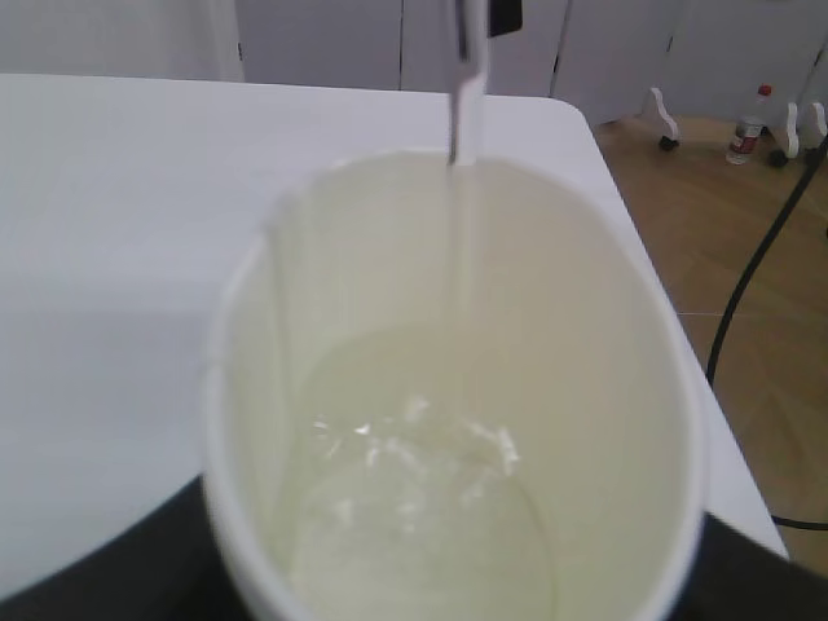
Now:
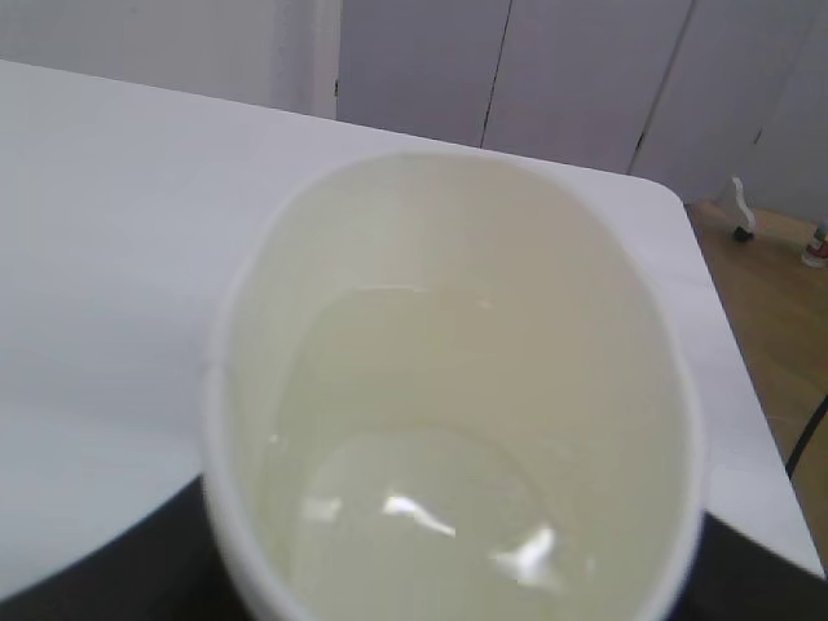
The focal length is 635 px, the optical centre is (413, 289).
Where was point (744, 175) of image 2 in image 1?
[661, 84]
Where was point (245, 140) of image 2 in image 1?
[128, 113]
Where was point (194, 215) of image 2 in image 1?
[81, 199]
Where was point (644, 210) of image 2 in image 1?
[550, 128]
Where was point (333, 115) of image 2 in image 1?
[243, 77]
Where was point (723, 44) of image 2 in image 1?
out of view
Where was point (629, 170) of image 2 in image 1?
[550, 92]
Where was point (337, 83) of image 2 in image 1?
[239, 46]
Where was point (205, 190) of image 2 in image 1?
[90, 172]
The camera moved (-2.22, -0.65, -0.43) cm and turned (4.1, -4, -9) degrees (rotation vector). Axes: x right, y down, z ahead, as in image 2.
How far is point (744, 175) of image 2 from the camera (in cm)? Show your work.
In image 1: (661, 84)
Lens distortion: small
Without the rotation = (661, 84) rotated by (-4.1, 4, 9) degrees = (735, 172)
Disparity in x = 735 - 744 = -9 px, too small to triangulate
Depth by eye ≈ 173.5 cm
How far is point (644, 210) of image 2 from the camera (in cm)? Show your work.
In image 1: (550, 128)
Lens distortion: small
Without the rotation = (550, 128) rotated by (-4.1, 4, 9) degrees = (615, 200)
Disparity in x = 615 - 644 = -29 px
Pixels from centre = 615 - 413 = 202 px
Depth = (focal length × move right - pixels from centre × move ahead) / disparity = (635 × (-2.22) - 202 × (-0.43)) / (-29) = (-1409.7 - (-86.86)) / (-29) = -1322.84 / (-29) = 45.6 cm
